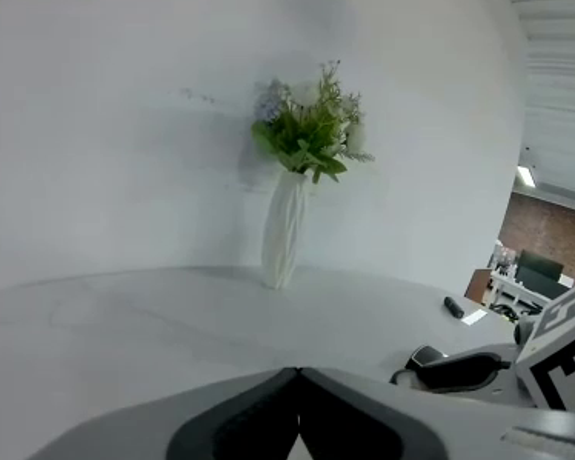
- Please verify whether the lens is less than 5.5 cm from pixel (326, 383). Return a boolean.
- false
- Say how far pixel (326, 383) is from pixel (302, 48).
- about 55 cm
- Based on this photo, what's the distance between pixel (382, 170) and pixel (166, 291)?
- about 58 cm
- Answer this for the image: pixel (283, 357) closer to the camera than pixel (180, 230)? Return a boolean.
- true
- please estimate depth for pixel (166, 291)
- about 34 cm
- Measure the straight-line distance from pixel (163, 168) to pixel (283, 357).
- about 35 cm
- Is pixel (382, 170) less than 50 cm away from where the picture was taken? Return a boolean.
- false
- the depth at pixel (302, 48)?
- about 42 cm
